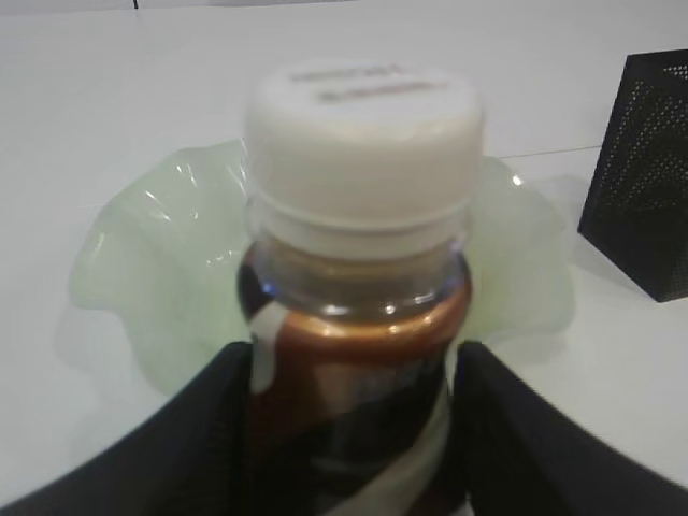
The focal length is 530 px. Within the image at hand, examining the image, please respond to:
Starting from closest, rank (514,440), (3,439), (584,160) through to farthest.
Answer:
(514,440), (3,439), (584,160)

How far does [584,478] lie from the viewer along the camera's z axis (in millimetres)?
69

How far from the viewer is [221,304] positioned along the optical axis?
271 mm

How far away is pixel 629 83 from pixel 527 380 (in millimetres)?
160

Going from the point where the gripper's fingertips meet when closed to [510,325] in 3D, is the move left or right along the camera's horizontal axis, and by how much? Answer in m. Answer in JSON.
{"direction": "right", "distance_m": 0.062}

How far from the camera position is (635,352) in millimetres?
251

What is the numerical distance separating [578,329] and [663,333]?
0.040m

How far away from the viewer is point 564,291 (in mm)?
209

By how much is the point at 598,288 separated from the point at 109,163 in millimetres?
352

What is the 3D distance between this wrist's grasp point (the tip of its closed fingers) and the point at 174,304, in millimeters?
153

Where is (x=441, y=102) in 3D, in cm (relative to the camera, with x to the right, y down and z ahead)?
(8.8, -12.5, 48.2)

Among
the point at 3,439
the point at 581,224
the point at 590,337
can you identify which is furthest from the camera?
the point at 581,224

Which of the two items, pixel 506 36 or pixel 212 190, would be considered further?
pixel 506 36

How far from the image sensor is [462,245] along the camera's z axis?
10.85 inches

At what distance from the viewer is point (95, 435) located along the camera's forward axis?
21.4 centimetres

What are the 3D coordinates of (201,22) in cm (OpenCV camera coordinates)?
(-20.6, -31.3, 76.3)

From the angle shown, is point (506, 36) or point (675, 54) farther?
point (506, 36)

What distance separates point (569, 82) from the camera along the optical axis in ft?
1.829

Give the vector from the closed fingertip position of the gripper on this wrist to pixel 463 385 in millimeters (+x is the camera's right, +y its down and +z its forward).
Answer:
(22, -2, -12)

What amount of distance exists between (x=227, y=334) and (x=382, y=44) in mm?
523

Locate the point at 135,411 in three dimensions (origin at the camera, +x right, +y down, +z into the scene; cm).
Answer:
(-8.8, 7.2, 22.3)

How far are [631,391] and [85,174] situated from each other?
0.374m

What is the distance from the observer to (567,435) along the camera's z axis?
8.0 centimetres

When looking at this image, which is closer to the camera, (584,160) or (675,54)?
(675,54)

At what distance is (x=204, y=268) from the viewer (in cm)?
28.3

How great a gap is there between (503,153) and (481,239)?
0.173 m

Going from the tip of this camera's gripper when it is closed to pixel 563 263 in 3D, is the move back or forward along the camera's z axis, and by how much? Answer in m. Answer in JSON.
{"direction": "forward", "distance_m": 0.102}
